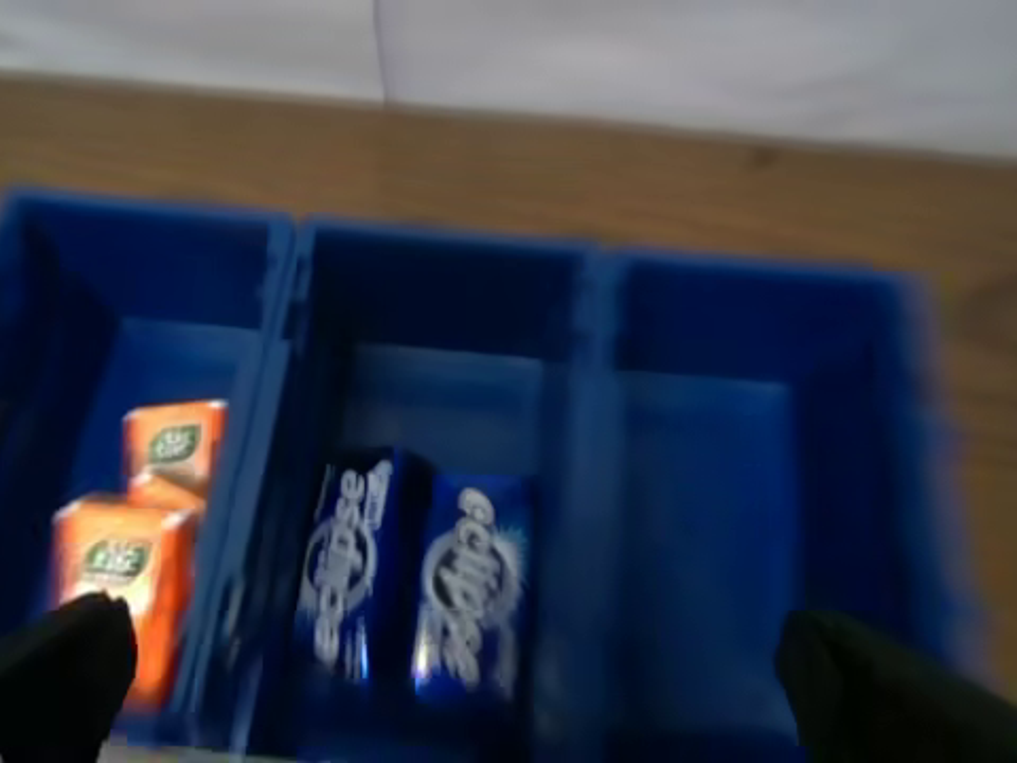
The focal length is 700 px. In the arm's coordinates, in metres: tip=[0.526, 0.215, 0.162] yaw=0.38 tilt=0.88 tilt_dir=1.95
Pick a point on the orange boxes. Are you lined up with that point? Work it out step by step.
Orange boxes: pixel (128, 556)
Where the gripper would land if lowered vertically: (463, 639)
Offset right in the image ~ -0.106 m
Offset up in the image ~ 0.021 m
Image right, in the arm's axes = (cos(yaw), sin(yaw)) = (cos(0.38), sin(0.38)) = (0.929, 0.371)
Image up, in the arm's axes = (-sin(yaw), cos(yaw)) = (-0.371, 0.929)
Move = offset right * image right + offset up * image up = -0.106 * (0.929, 0.371) + 0.021 * (-0.371, 0.929) = (-0.106, -0.020) m
Target = tip + move = (0.526, 0.215) + (-0.106, -0.020) = (0.420, 0.195) m
Length of the move = sqrt((-0.106)**2 + (-0.020)**2) = 0.108 m
Lined up (within 0.02 m)? 0.108 >= 0.02, so no
